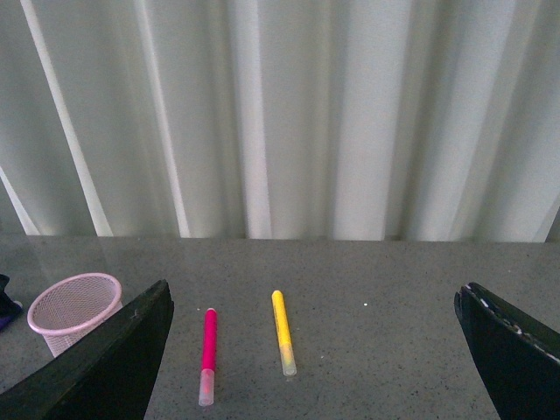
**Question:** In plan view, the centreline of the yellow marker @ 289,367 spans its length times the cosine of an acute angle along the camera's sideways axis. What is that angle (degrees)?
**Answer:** 83

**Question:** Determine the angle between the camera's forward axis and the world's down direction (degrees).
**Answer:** 62

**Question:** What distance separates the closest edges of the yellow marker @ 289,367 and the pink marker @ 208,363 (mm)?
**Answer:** 76

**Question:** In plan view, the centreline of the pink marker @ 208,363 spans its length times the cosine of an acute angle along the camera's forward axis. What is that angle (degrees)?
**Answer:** 6

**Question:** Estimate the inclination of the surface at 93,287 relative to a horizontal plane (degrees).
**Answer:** 66

